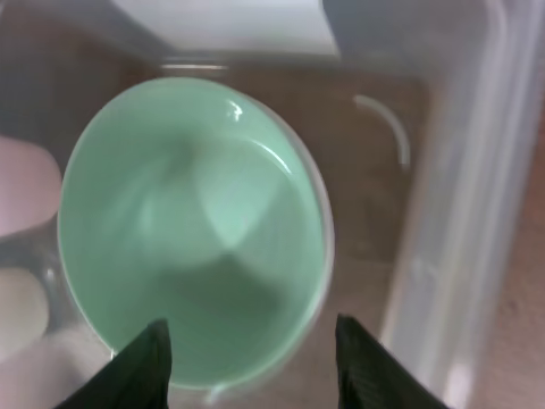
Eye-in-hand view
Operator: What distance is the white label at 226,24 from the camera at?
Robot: About 134 millimeters.
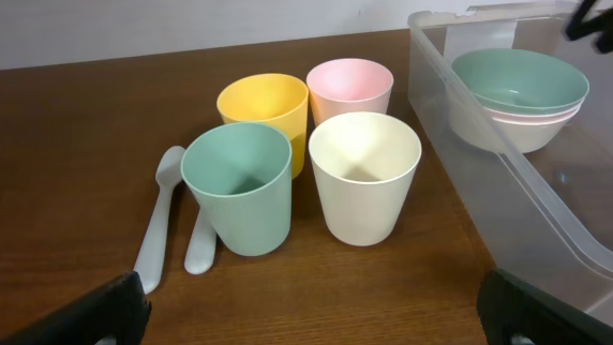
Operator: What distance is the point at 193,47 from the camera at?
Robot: About 584 millimeters.
